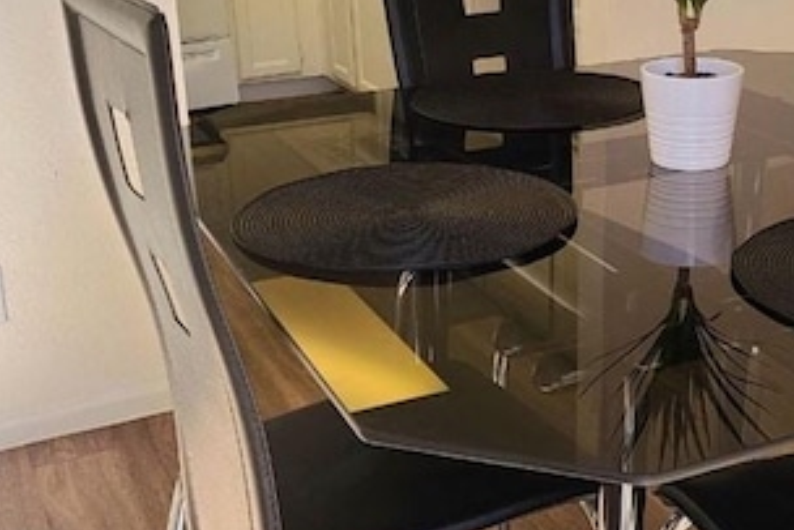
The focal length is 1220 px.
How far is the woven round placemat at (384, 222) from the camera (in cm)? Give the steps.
Endpoints: (231, 235), (576, 207)
Real span ≈ 39.3 cm
Span in pixels = √((576 - 231)² + (235 - 207)²) = 346 px
Distance = focal length · real span / span in pixels = 1220 · 39.3 / 346 = 138.6 cm
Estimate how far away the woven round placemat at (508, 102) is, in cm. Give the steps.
Endpoints: (405, 102), (643, 102)
Real span ≈ 37.5 cm
Span in pixels = 643 - 405 = 238 px
Distance = focal length · real span / span in pixels = 1220 · 37.5 / 238 = 192.2 cm
